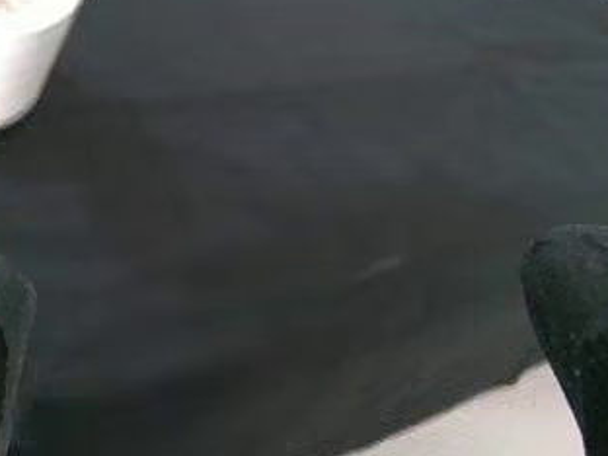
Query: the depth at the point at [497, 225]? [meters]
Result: I'd estimate 0.319 meters.
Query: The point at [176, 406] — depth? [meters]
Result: Approximately 0.218 meters.
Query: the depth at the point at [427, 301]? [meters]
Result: 0.290 meters, roughly.
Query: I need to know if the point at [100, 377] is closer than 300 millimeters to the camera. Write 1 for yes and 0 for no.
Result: 1
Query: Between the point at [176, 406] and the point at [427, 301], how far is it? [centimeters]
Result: That's roughly 10.9 centimeters.
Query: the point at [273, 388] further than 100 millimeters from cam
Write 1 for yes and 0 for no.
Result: 1
